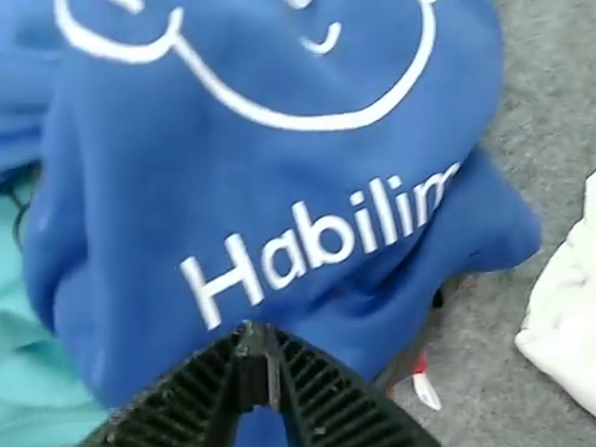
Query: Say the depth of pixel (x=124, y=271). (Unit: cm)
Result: 12.8
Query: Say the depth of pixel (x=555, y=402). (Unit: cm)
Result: 24.6
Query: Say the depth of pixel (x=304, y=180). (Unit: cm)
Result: 14.4
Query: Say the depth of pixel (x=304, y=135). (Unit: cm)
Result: 14.4
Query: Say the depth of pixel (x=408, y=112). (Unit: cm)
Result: 15.9
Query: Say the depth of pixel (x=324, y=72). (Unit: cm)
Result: 15.0
